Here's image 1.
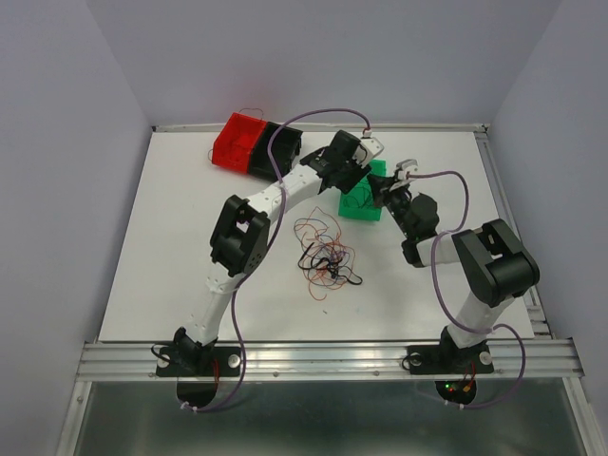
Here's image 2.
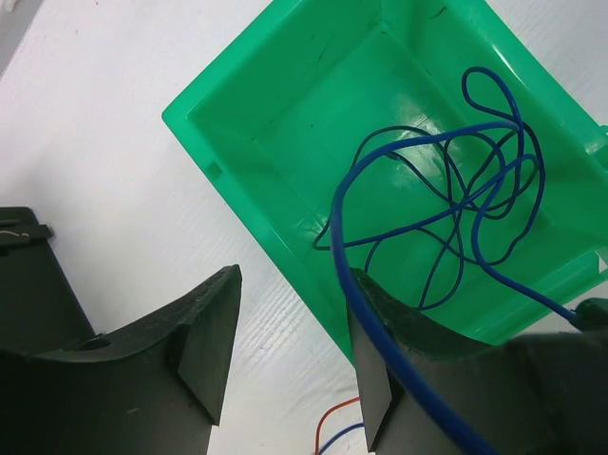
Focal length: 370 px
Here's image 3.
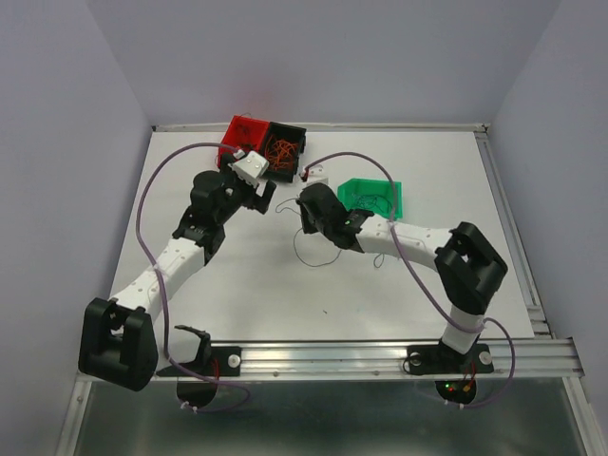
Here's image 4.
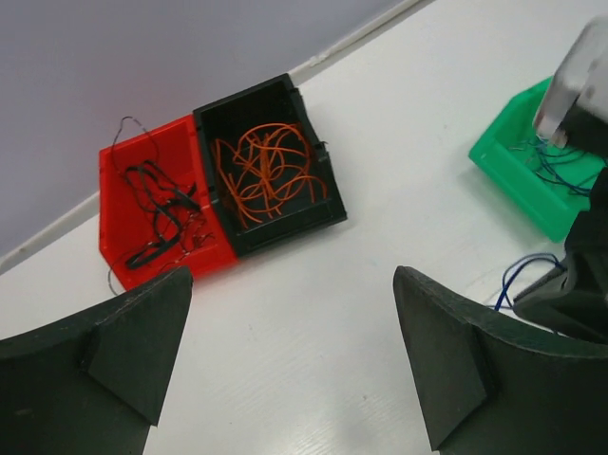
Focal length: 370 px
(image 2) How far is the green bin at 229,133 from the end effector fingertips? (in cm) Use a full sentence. From the end effector fingertips to the green bin at 229,133 it is 8.3 cm.
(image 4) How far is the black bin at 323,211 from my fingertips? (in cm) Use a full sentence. Distance from the claw tips to the black bin at 323,211 is estimated at 22.3 cm.
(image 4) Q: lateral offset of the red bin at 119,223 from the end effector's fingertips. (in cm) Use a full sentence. Centering the tool tip on the red bin at 119,223 calls for a sideways translation of 19.2 cm to the left.
